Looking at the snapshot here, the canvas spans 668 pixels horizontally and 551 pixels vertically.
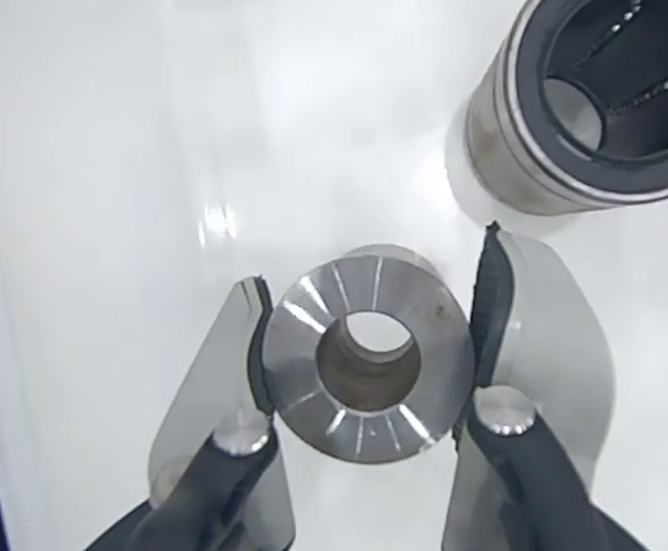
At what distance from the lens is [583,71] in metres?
0.16

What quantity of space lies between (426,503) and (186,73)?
0.16 meters

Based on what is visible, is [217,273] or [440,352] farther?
[217,273]

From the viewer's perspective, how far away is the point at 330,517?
19.8 cm

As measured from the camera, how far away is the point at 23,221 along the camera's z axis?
0.13 metres

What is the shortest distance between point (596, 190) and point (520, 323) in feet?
0.12

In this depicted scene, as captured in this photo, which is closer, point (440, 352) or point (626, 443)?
point (440, 352)

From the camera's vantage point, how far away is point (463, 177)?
0.18 metres

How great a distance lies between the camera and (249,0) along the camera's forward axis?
188 millimetres

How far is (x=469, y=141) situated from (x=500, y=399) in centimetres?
10.9

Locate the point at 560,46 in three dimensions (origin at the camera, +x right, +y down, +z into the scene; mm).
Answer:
(54, -56, 138)

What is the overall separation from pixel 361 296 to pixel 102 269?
4.73 inches

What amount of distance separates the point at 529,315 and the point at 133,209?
142 millimetres

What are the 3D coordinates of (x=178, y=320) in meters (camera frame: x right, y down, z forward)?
(-0.052, 0.015, 0.198)

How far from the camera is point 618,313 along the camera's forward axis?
18.2 centimetres

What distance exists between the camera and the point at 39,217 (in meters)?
0.13

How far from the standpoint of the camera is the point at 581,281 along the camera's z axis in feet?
0.60

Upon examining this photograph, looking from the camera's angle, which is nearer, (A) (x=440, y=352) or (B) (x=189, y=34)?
(A) (x=440, y=352)

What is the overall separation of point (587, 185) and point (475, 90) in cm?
7.0

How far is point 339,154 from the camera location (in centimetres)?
19.0

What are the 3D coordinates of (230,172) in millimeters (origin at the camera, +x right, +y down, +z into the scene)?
(-35, -33, 194)
